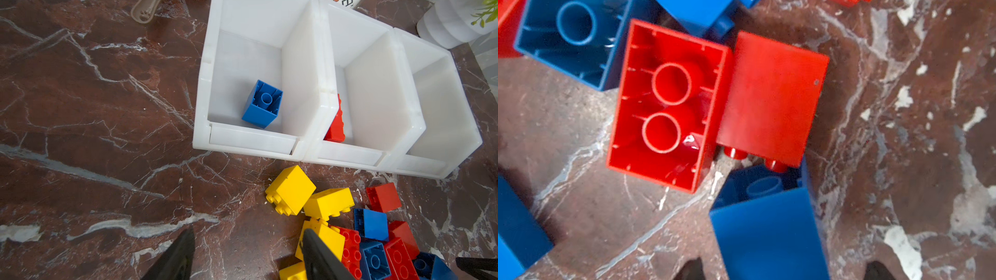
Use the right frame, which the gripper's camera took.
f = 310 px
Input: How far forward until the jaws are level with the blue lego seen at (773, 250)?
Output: 8 mm
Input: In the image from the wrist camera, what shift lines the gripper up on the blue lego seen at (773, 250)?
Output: 1 mm left, then 0 mm up
